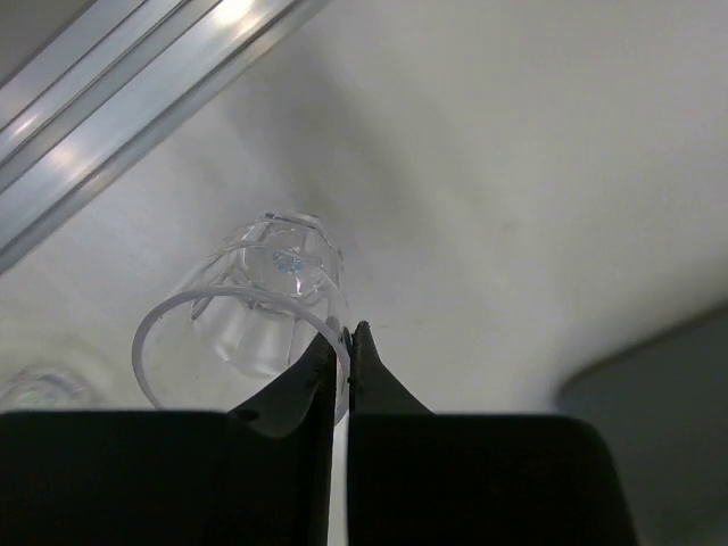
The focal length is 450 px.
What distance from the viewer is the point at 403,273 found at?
0.875 feet

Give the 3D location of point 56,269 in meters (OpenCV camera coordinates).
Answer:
(-0.161, -0.004, 0.231)

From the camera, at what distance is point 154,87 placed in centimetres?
20.8

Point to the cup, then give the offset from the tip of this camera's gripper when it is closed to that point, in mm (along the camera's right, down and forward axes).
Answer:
[279, 274], offset (-39, -18, 87)

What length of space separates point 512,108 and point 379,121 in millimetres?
71

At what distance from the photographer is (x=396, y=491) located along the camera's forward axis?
31 millimetres

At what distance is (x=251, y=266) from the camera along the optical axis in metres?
0.23

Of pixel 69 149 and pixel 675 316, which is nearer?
pixel 69 149

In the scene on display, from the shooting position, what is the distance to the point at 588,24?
221 mm

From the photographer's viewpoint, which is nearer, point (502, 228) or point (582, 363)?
point (502, 228)

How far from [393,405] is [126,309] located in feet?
0.71

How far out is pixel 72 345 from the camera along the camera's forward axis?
25.2 cm

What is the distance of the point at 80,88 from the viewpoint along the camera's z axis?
0.670 feet

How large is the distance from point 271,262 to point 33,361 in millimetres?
151

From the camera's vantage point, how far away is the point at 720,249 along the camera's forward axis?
0.30 metres

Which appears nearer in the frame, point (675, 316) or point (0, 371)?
point (0, 371)

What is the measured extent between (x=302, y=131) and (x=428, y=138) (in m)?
0.07

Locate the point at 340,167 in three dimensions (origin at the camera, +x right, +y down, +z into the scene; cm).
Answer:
(-1.2, -5.7, 23.3)
